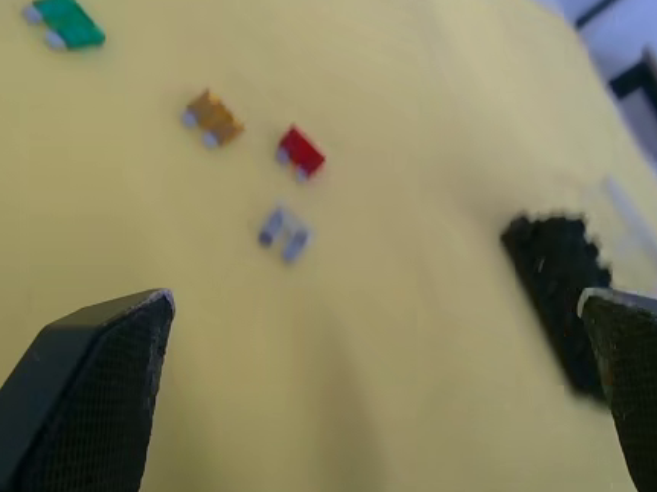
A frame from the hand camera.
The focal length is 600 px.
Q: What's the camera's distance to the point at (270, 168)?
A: 0.217 metres
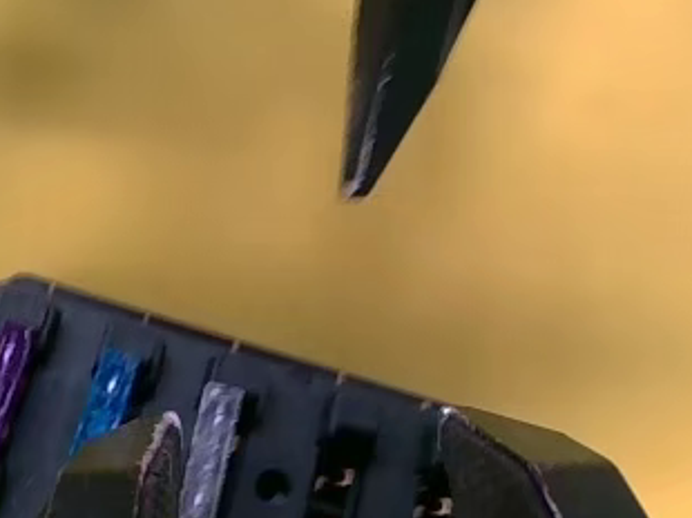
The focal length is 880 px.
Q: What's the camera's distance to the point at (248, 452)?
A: 0.130 metres
